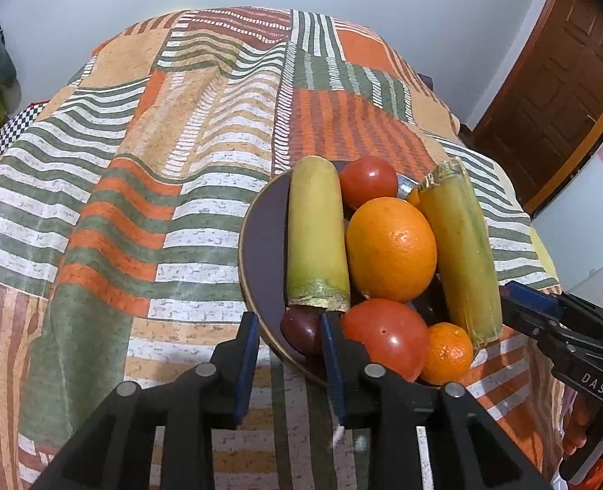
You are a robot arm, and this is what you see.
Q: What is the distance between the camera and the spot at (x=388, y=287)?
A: Around 130 millimeters
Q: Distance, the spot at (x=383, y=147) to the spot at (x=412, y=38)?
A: Around 1427 millimeters
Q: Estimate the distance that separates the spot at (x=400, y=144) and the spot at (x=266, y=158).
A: Around 166 millimeters
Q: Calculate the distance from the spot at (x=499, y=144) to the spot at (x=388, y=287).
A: Around 2155 millimeters
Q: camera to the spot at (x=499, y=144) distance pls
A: Around 1513 millimeters
